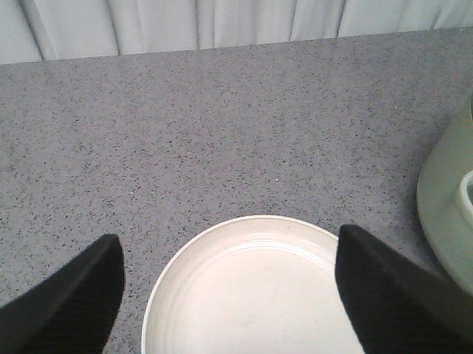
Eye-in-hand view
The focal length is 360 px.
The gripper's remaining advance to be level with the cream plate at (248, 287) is 15.4 cm.
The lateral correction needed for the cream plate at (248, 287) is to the right.
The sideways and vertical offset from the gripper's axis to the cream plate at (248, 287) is 2.0 cm right and 14.8 cm down.
